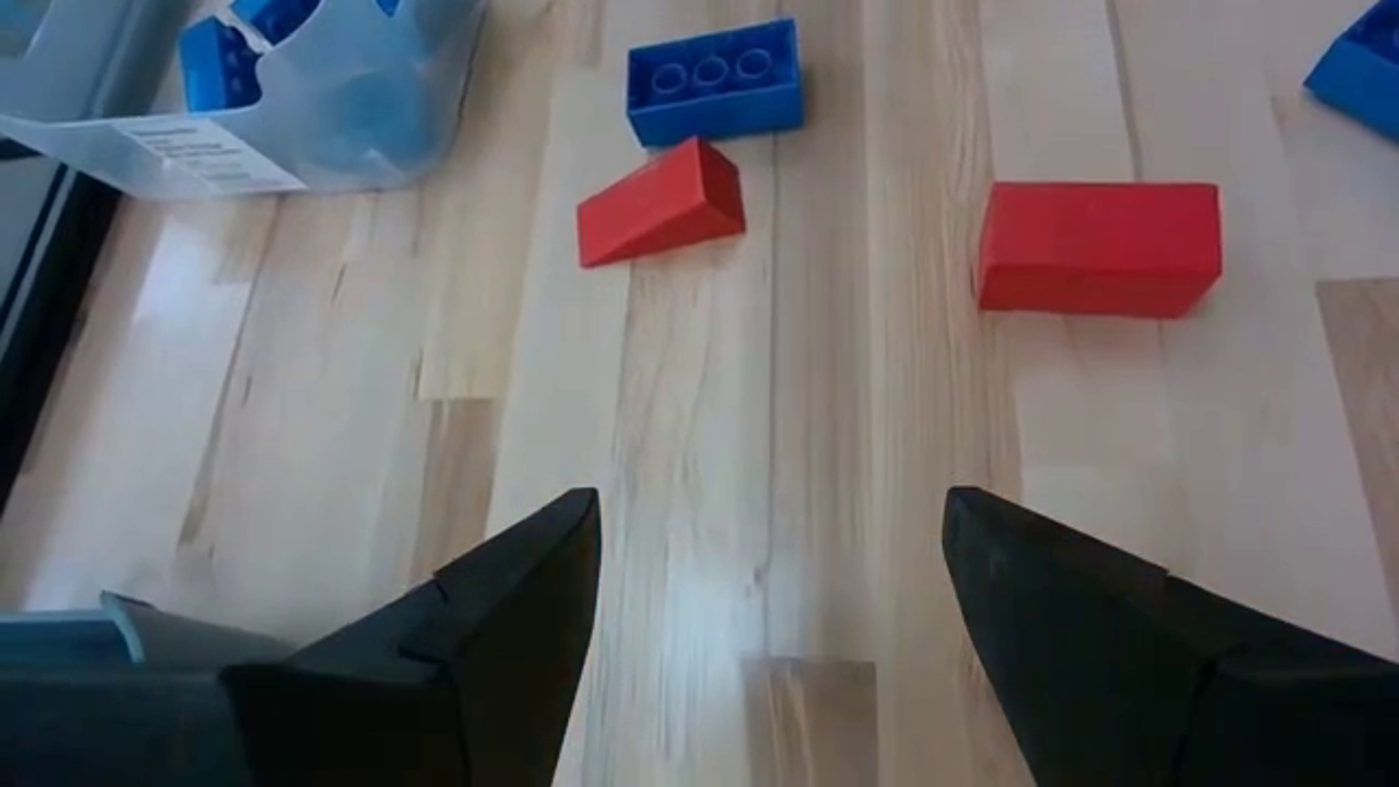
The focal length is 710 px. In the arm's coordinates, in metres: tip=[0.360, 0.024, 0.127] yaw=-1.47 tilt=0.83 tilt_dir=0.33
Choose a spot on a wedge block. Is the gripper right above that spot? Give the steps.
Wedge block: at (661, 204)
Spot straight below the gripper: (836, 628)
Gap right in the picture ≈ -0.047 m
Gap up in the picture ≈ 0.142 m
Picture right, in the arm's axes = (cos(yaw), sin(yaw)) = (cos(-1.47), sin(-1.47)) = (0.101, -0.995)
Picture up, in the arm's axes = (-sin(yaw), cos(yaw)) = (0.995, 0.101)
Move = gap right × picture right + gap up × picture up = -0.047 × (0.101, -0.995) + 0.142 × (0.995, 0.101) = (0.137, 0.061) m
Goal = tip + move = (0.360, 0.024) + (0.137, 0.061) = (0.497, 0.085) m
Distance to move = √(0.137² + 0.061²) = 0.150 m
Lined up (within 0.02 m)? 0.150 ≥ 0.02, so no
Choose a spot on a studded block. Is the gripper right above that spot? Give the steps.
Studded block: at (715, 79)
Spot straight below the gripper: (836, 628)
Gap right in the picture ≈ -0.024 m
Gap up in the picture ≈ 0.187 m
Picture right, in the arm's axes = (cos(yaw), sin(yaw)) = (cos(-1.47), sin(-1.47)) = (0.101, -0.995)
Picture up, in the arm's axes = (-sin(yaw), cos(yaw)) = (0.995, 0.101)
Move = gap right × picture right + gap up × picture up = -0.024 × (0.101, -0.995) + 0.187 × (0.995, 0.101) = (0.184, 0.043) m
Goal = tip + move = (0.360, 0.024) + (0.184, 0.043) = (0.544, 0.067) m
Distance to move = √(0.184² + 0.043²) = 0.189 m
Lined up (within 0.02 m)? 0.189 ≥ 0.02, so no
